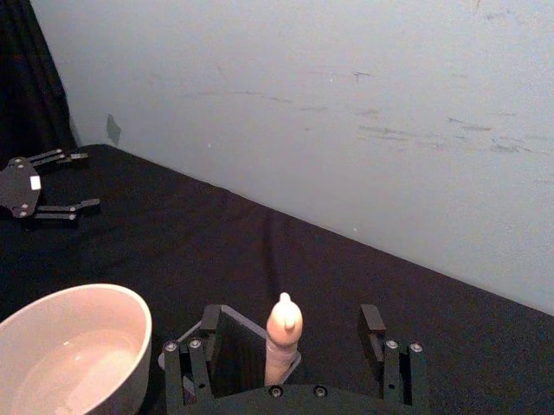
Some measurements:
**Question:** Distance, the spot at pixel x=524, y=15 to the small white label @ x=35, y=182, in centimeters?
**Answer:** My estimate is 48 centimeters.

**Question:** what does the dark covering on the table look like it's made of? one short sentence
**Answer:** It looks like black fabric, with a few soft creases in it.

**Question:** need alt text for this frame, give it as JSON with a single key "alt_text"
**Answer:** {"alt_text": "Wrist camera view of an open black gripper over a black cloth, with a pale bowl on the left, a pinkish upright object near the jaws, and another gripper in the background."}

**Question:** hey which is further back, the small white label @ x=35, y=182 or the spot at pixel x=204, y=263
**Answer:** The spot at pixel x=204, y=263 is more distant.

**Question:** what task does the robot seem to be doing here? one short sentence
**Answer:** It looks like the gripper is lining up to grab the upright pinkish object, though the photo doesn't show where it would go.

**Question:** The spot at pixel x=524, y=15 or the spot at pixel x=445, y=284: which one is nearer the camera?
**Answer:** The spot at pixel x=524, y=15, by the look of it.

